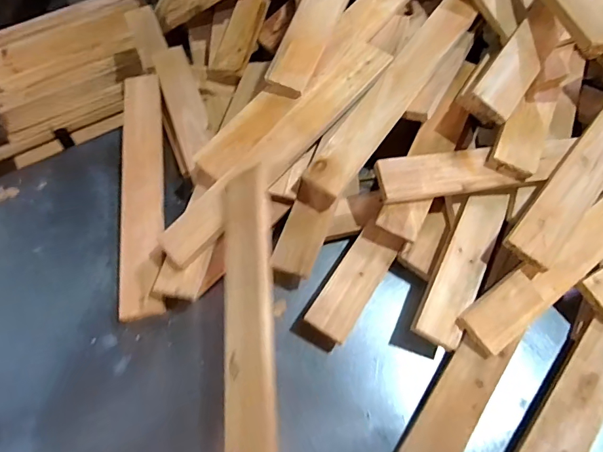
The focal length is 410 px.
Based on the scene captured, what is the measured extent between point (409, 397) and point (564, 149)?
48.7 cm

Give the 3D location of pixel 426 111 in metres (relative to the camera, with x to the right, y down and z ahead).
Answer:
(0.212, -0.195, 0.690)

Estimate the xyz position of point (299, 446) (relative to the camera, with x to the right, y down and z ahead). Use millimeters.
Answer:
(-2, 307, 564)

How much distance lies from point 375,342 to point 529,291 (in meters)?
0.244

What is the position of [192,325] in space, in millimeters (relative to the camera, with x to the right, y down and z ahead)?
(-175, 160, 649)

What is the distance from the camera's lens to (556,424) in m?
0.569

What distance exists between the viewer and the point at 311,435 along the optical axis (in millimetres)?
575

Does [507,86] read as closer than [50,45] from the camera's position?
Yes

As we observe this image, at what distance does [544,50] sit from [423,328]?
531 millimetres

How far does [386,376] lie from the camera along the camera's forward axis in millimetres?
621

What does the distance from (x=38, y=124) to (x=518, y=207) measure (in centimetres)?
115.9

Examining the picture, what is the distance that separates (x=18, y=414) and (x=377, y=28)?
85.8 centimetres

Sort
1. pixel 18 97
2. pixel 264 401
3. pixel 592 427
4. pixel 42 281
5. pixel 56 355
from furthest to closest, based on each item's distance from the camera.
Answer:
pixel 18 97
pixel 42 281
pixel 56 355
pixel 592 427
pixel 264 401

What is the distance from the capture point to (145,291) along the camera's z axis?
0.661 metres

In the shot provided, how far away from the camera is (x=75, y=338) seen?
0.638 m

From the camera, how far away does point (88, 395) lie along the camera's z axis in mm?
601

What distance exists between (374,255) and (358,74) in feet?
1.046

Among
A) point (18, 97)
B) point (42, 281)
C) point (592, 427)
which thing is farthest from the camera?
point (18, 97)

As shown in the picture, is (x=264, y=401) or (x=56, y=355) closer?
(x=264, y=401)

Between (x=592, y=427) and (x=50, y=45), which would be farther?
(x=50, y=45)

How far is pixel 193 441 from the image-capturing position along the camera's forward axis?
0.577m

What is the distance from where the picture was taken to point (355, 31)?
752 millimetres

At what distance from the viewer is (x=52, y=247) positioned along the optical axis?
719mm
